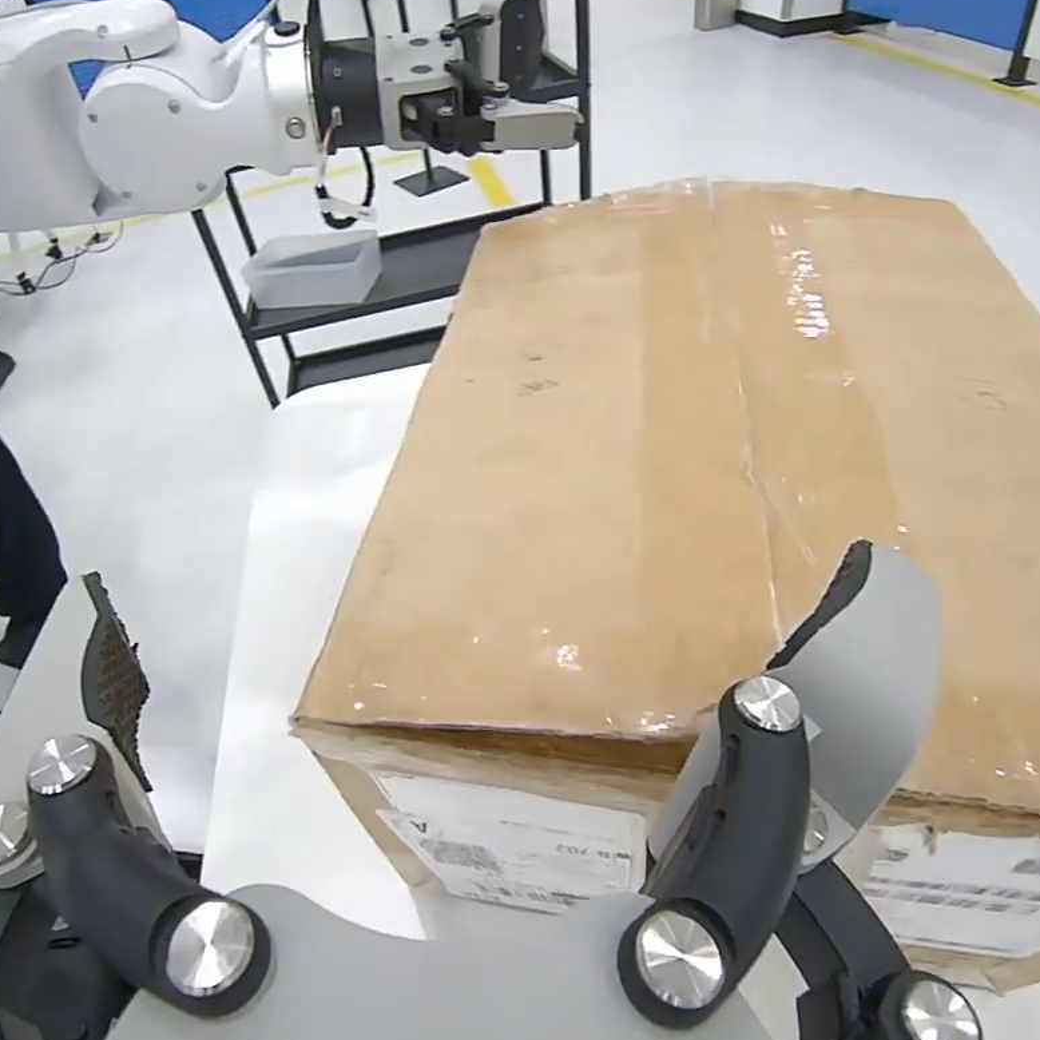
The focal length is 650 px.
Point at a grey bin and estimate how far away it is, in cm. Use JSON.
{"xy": [310, 273], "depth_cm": 135.8}
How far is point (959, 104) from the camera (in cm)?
254.8
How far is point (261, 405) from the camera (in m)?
1.781
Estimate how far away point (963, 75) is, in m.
2.784
